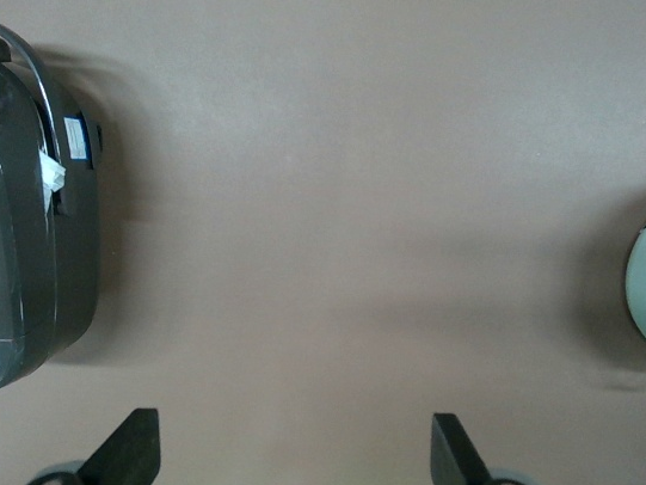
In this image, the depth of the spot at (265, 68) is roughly 58.0 centimetres.
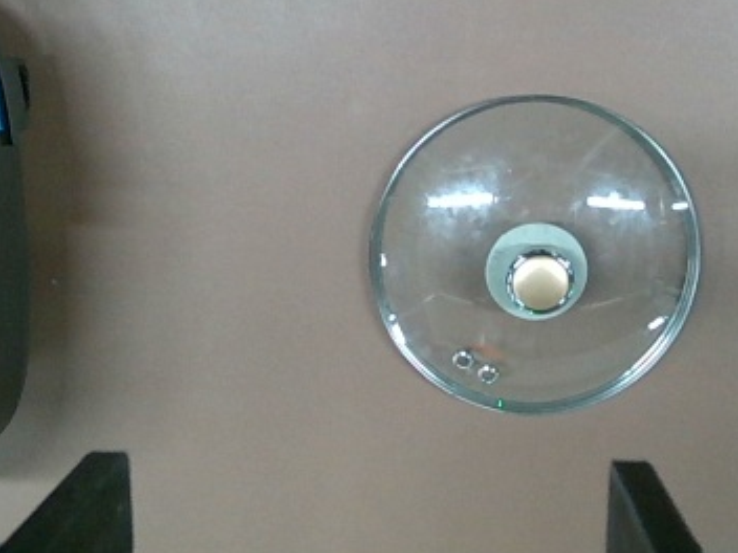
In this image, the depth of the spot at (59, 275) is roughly 63.6 centimetres.
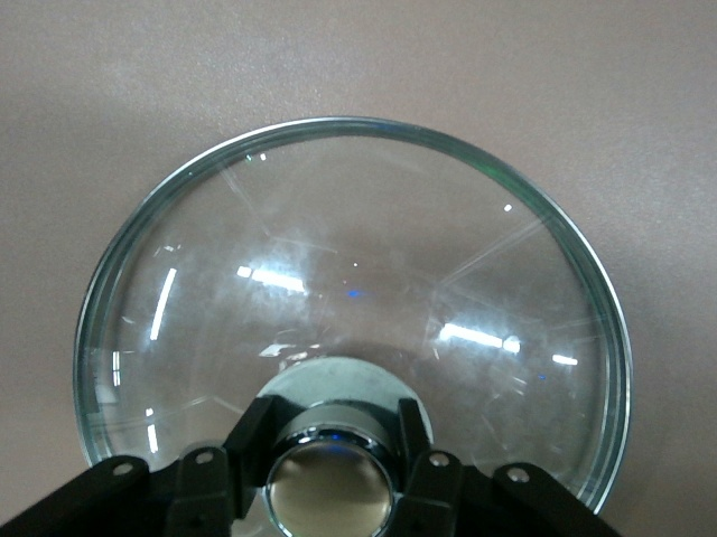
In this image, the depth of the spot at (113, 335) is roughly 19.4 centimetres.
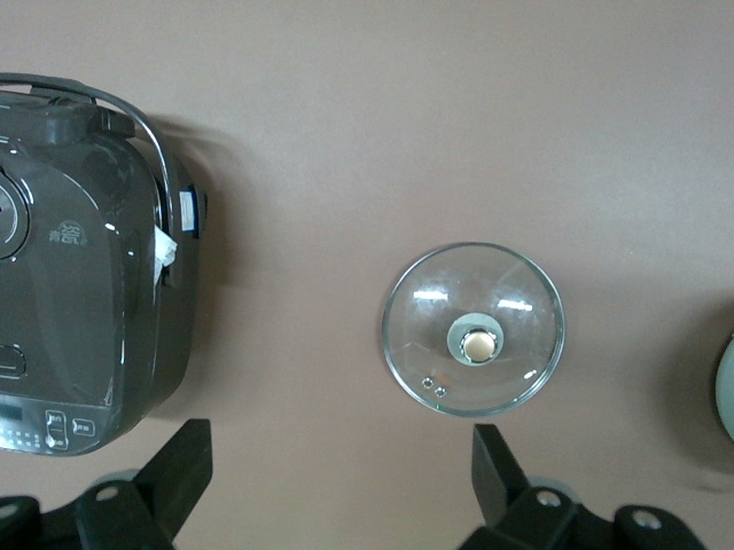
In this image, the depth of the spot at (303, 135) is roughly 56.8 centimetres.
